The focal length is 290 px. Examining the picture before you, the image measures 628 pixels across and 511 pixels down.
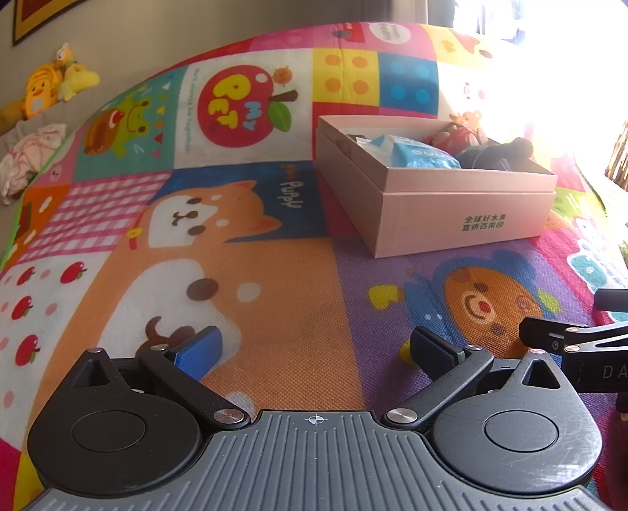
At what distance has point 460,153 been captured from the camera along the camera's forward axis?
24.1 cm

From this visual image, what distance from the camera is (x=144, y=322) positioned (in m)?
0.161

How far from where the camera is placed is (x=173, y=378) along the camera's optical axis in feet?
0.245

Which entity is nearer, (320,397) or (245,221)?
(320,397)

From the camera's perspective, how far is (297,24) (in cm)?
92.3

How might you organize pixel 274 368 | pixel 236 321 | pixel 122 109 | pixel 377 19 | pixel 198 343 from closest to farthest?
pixel 198 343 < pixel 274 368 < pixel 236 321 < pixel 122 109 < pixel 377 19

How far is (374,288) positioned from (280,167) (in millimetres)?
239

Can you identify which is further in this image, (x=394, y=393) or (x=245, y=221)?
(x=245, y=221)

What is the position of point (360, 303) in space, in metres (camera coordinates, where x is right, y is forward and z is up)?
(0.028, 0.177, -0.027)

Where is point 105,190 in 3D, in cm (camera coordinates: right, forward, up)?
(-30.7, 34.2, 10.1)

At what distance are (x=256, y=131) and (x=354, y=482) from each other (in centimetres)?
41.6

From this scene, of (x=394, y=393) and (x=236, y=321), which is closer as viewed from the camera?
(x=394, y=393)

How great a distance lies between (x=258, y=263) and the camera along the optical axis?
0.210 meters

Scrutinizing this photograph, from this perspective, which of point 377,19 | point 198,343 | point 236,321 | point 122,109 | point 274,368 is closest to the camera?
point 198,343

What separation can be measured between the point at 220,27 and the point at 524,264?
1.296 m

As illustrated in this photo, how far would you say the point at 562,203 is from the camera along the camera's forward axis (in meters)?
0.389

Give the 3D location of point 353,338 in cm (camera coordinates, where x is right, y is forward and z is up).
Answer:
(2.1, 15.6, -4.3)

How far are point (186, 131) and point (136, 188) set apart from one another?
0.359ft

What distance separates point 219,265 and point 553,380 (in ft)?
0.678

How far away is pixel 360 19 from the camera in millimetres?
675

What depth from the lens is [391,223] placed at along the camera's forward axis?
192mm

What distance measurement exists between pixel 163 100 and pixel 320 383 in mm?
443

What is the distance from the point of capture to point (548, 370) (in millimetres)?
67
